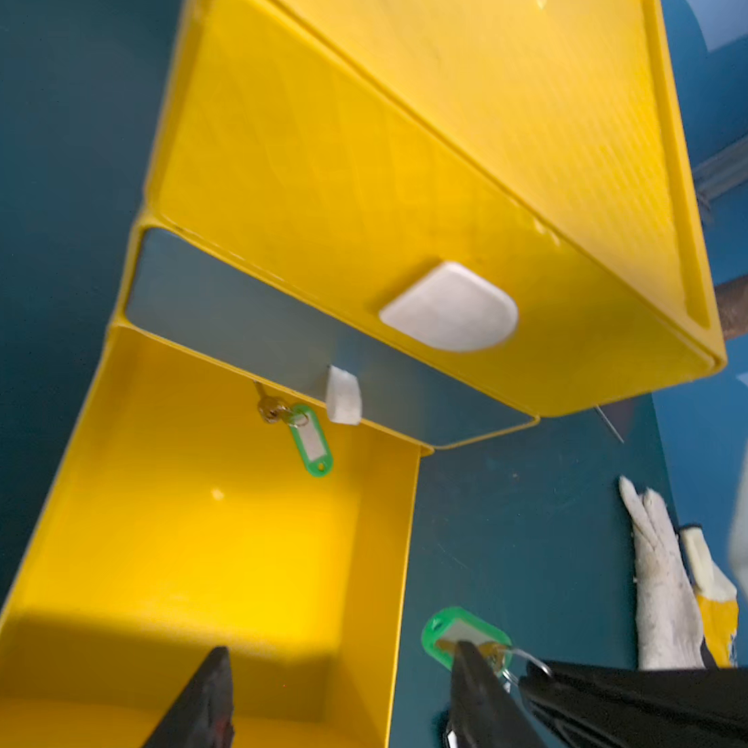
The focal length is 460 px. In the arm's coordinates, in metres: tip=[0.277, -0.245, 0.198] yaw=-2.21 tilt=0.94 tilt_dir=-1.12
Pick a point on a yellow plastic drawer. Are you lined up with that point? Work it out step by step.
Yellow plastic drawer: pixel (195, 548)
Where the gripper would land if lowered vertically: (160, 586)
Offset right in the picture ≈ 0.016 m
Offset up in the picture ≈ 0.018 m
Picture right, in the arm's axes = (cos(yaw), sin(yaw)) = (cos(-2.21), sin(-2.21)) = (-0.597, -0.803)
Picture up, in the arm's axes = (-sin(yaw), cos(yaw)) = (0.803, -0.597)
Move = offset right * picture right + offset up * picture up = 0.016 * (-0.597, -0.803) + 0.018 * (0.803, -0.597) = (0.005, -0.024) m
Goal = tip + move = (0.277, -0.245) + (0.005, -0.024) = (0.282, -0.269) m
Distance to move = sqrt(0.005^2 + (-0.024)^2) = 0.025 m
Lined up (within 0.02 m)? 0.025 >= 0.02, so no
